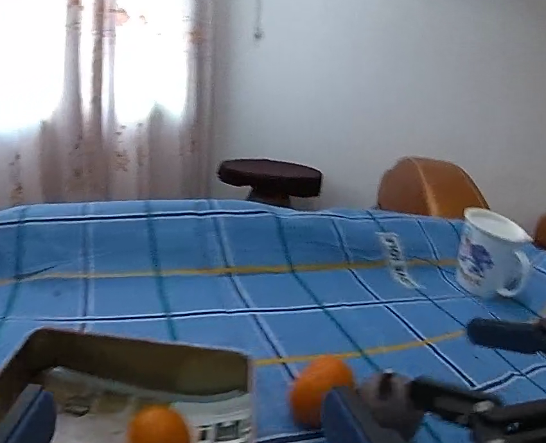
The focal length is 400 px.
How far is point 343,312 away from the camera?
15.20 inches

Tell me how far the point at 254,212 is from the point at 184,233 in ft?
0.302

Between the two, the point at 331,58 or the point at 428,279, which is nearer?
the point at 428,279

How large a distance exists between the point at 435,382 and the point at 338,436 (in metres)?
0.099

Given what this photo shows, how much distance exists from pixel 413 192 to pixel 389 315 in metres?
1.279

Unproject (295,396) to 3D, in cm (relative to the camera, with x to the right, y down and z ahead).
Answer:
(1.8, 10.8, 22.9)

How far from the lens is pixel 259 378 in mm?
273

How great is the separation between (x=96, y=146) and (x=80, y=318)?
1.304 metres

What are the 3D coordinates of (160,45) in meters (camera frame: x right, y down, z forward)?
(-0.554, -0.984, 1.937)

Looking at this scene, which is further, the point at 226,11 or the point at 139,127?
the point at 226,11

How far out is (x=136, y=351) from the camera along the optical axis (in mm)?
228

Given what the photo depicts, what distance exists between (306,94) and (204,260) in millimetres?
2293

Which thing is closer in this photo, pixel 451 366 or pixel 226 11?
pixel 451 366

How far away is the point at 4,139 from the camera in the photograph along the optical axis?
1.014 m

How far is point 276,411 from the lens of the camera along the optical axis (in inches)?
9.56

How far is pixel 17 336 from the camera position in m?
0.265

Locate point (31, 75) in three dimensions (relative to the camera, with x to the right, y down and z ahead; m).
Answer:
(-0.758, -0.525, 1.066)

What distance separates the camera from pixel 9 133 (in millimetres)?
1031

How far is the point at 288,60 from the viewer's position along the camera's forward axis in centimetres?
248.2

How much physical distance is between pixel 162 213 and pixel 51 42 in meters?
1.090

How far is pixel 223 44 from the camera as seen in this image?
2.494m

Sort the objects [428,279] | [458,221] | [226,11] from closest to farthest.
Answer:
[428,279] → [458,221] → [226,11]

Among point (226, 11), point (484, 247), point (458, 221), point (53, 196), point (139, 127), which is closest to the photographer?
point (484, 247)
